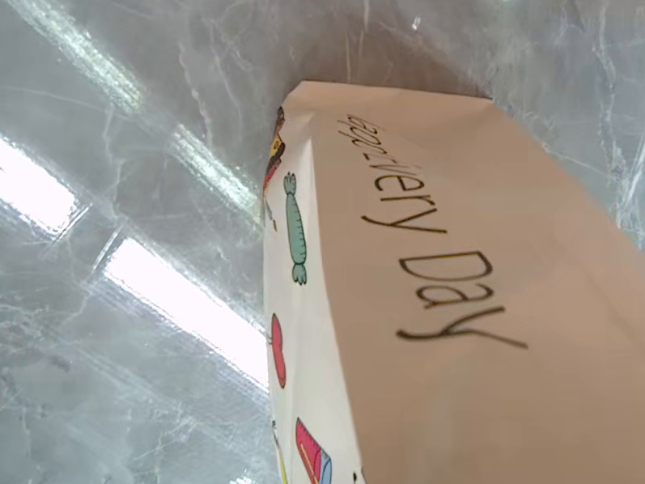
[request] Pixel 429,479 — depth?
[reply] Estimated at 82 millimeters.
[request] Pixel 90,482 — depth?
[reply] Estimated at 390 millimeters.
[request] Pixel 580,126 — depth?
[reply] Estimated at 314 millimeters.
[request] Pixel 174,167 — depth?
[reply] Estimated at 299 millimeters.
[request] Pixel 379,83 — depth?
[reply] Estimated at 289 millimeters.
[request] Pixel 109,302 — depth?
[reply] Estimated at 331 millimeters.
